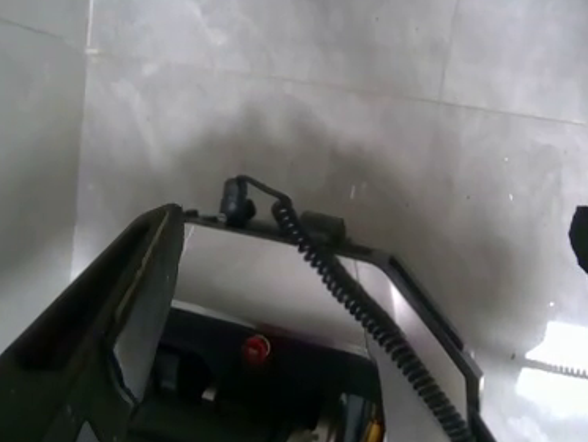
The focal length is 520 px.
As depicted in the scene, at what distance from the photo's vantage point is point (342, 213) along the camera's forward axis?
757 mm

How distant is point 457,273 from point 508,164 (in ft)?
0.54

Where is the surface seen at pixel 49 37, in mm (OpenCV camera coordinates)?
(-349, -265, 787)

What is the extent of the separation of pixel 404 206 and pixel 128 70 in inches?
18.78

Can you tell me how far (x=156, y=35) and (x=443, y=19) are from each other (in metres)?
0.43

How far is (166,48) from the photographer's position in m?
0.81

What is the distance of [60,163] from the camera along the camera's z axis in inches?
33.74

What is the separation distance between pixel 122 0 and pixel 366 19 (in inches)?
15.01

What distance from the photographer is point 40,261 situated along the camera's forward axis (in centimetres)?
86.8

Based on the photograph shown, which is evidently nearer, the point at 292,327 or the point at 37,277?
the point at 292,327

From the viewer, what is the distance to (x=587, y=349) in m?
0.66

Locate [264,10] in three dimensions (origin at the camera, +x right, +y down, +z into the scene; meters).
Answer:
(-0.041, -0.303, 0.758)

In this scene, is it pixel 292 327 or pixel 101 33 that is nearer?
pixel 292 327

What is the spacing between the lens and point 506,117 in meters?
0.67

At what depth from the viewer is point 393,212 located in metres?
0.73

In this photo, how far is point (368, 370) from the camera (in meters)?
0.52

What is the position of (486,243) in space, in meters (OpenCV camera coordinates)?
(0.267, 0.032, 0.695)

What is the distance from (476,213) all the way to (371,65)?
25.4cm

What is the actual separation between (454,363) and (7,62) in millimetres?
687

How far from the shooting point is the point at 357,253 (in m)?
0.52

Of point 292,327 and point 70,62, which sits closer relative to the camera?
point 292,327
